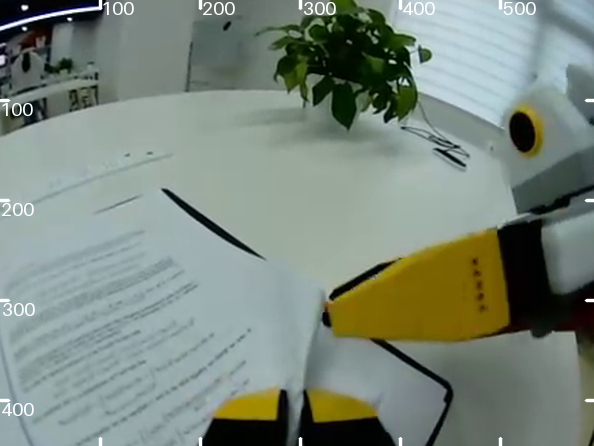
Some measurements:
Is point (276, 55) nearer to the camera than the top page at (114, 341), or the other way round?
the top page at (114, 341)
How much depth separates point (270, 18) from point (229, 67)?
approximately 45.5cm
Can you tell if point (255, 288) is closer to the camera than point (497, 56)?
yes
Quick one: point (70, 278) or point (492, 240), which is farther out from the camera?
point (70, 278)
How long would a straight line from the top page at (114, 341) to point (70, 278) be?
approximately 7.0cm
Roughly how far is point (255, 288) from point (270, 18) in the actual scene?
approximately 303.7cm
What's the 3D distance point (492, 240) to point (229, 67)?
approximately 334.3cm
